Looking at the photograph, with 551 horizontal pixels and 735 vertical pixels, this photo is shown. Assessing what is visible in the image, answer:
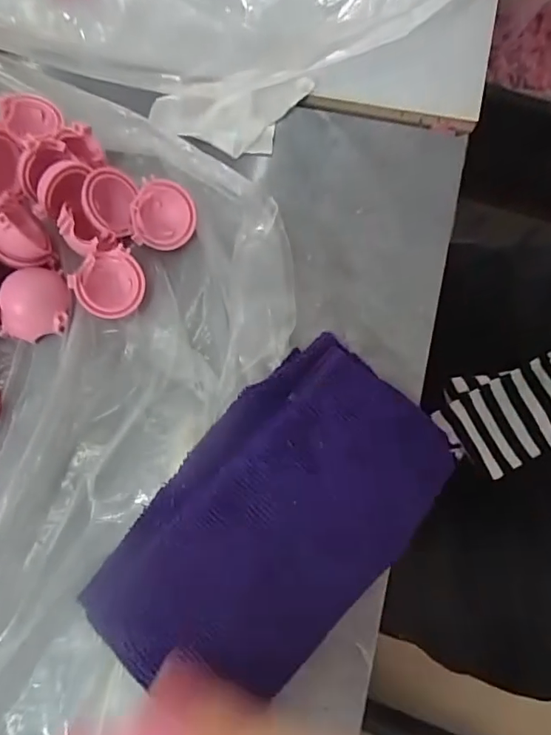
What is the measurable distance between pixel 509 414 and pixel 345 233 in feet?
0.616

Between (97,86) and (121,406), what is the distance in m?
0.152

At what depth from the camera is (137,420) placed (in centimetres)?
20.6

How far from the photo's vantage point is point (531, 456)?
1.091ft

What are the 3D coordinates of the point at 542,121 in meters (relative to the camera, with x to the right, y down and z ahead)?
(0.406, -0.374, 0.779)

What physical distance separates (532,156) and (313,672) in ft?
2.859

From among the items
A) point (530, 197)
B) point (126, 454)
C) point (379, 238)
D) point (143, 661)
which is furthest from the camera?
point (530, 197)

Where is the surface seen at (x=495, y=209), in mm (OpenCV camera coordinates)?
(397, -283, 913)

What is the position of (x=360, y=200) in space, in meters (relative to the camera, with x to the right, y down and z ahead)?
(0.040, -0.080, 0.239)

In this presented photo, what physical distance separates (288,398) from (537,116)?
79.7cm

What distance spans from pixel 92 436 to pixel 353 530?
0.380ft

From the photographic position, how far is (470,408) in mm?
336

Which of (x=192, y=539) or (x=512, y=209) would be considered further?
(x=512, y=209)

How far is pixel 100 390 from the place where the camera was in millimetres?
207

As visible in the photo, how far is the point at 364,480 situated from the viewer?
198 millimetres

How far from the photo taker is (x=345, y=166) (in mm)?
242

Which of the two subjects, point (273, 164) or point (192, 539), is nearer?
point (192, 539)

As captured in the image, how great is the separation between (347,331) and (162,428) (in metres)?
0.095

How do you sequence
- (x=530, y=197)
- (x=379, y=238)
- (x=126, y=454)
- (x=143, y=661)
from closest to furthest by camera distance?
(x=143, y=661), (x=126, y=454), (x=379, y=238), (x=530, y=197)

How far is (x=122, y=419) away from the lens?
0.674ft

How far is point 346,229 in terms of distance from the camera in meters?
0.235

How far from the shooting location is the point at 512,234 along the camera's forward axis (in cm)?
95.7

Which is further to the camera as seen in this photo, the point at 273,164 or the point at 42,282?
the point at 273,164
